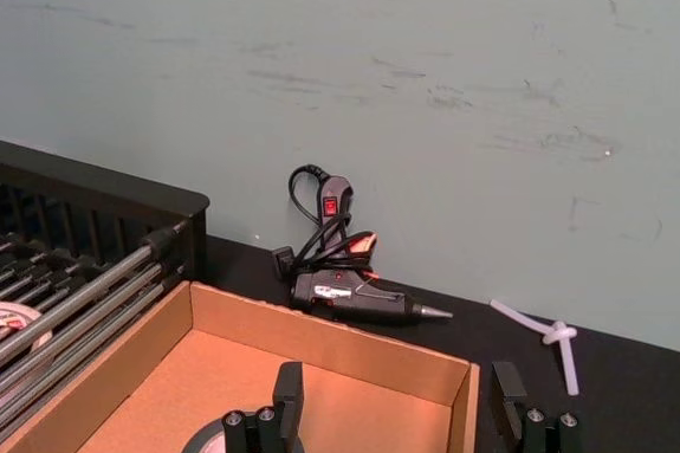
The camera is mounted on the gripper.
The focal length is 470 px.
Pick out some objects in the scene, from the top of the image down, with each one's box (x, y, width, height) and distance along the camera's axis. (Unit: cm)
- black dish rack: [0, 141, 209, 138], 33.2 cm
- black glue gun: [273, 164, 180, 160], 35.4 cm
- metal rod: [14, 280, 39, 24], 31.6 cm
- metal rod: [33, 286, 38, 27], 32.4 cm

